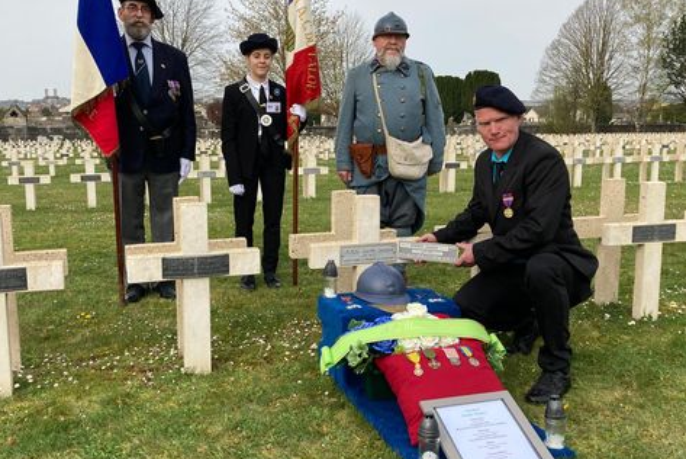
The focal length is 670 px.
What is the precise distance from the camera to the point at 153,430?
317 cm

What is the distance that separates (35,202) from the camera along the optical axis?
1222 centimetres

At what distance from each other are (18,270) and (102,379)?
0.82m

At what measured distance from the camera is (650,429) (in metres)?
3.21

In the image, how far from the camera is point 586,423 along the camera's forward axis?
128 inches

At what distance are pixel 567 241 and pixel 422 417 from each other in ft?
4.80

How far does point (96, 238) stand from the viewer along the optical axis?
27.6ft

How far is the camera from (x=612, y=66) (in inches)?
1834

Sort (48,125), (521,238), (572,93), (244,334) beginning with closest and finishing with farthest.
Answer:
(521,238) → (244,334) → (572,93) → (48,125)

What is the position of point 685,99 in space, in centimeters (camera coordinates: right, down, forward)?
(2439, -926, 4876)

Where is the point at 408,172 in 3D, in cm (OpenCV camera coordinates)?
(49, -43, 501)

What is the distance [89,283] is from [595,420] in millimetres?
4533

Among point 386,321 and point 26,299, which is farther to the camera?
point 26,299

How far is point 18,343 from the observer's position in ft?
13.1

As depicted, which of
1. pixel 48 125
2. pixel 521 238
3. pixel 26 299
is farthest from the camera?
pixel 48 125

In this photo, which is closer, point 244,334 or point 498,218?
point 498,218

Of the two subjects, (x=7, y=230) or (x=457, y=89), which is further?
(x=457, y=89)

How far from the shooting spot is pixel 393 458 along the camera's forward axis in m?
2.88

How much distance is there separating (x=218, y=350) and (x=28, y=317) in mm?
1786

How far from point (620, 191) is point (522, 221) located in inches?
65.5

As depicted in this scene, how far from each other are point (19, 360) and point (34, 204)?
28.2ft

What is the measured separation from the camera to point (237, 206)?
5800 millimetres

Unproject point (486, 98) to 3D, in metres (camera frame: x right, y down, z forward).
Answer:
(0.75, -0.69, 3.56)
